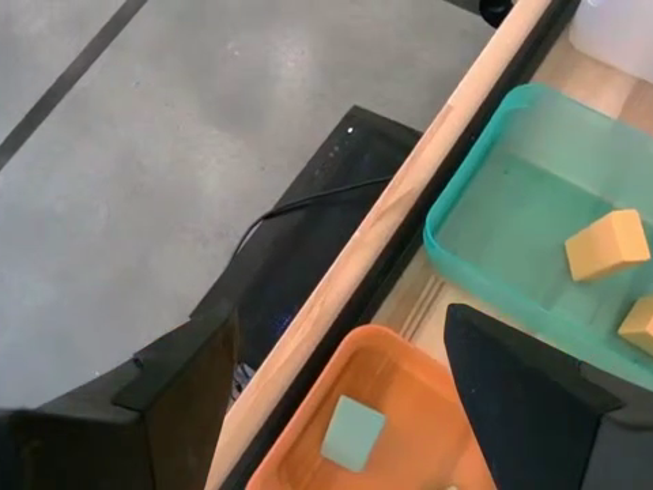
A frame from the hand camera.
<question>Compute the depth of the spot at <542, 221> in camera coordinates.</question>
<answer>0.32 metres.</answer>
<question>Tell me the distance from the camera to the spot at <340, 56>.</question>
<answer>1.40 metres.</answer>
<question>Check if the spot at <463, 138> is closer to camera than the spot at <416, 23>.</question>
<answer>Yes.</answer>
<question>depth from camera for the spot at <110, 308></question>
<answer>1.24 metres.</answer>
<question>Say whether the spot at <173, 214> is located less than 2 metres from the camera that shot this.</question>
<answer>Yes.</answer>
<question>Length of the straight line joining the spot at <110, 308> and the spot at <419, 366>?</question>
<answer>1.19 metres.</answer>
